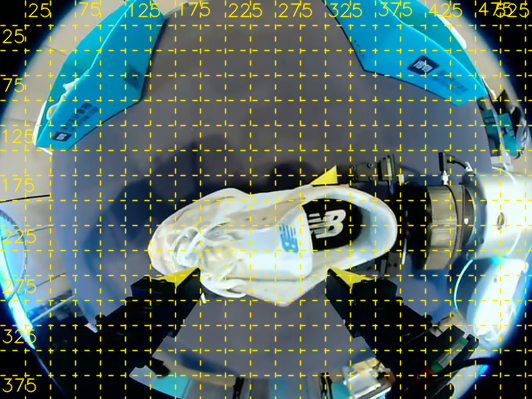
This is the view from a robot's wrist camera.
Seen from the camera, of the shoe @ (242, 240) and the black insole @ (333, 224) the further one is the black insole.
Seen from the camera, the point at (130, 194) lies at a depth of 24 centimetres.
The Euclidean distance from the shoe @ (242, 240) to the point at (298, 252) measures 5 centimetres.
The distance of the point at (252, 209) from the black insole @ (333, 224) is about 10 centimetres.
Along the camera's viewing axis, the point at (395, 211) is 14 centimetres out.
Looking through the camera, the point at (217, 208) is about 18 centimetres away.
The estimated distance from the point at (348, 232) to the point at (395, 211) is 6 centimetres.
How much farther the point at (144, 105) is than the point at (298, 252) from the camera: 9 centimetres.
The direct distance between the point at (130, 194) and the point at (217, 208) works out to 20 centimetres.
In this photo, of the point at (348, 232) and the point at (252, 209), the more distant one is the point at (348, 232).
